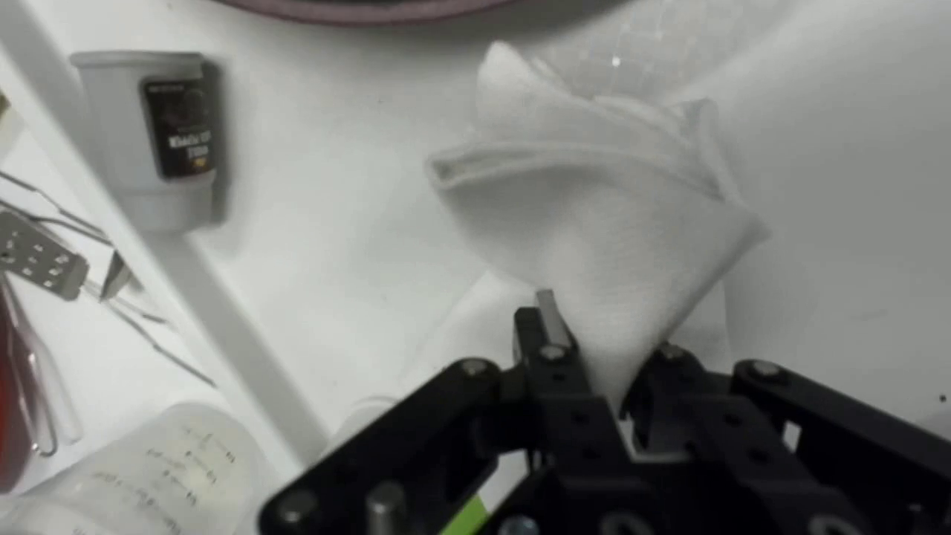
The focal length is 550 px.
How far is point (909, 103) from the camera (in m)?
0.183
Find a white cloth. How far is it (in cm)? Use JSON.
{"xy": [594, 207], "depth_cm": 14.2}
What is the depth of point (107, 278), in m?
0.269
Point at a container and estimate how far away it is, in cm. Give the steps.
Pixel: (148, 141)
Edges: (135, 52), (175, 230)
Size in pixels = √((175 − 135)² + (230 − 52)²) = 182 px
Actual size ≈ 7.0 cm
Distance = focal length × actual size ÷ size in pixels = 550 × 7.0 ÷ 182 = 21.2 cm
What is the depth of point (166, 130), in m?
0.211
